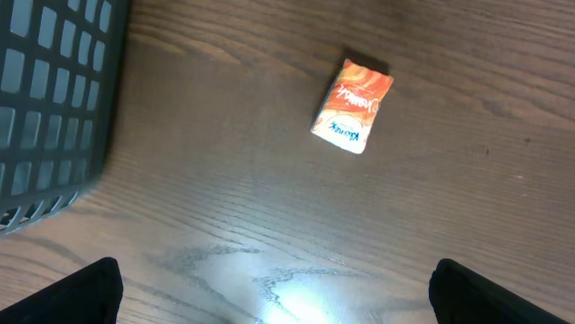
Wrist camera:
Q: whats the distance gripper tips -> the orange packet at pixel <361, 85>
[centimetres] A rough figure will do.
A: 23cm in a straight line.
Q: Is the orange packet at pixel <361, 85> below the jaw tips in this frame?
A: No.
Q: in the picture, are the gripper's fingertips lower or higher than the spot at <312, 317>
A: In the picture, the gripper's fingertips appear higher than the spot at <312, 317>.
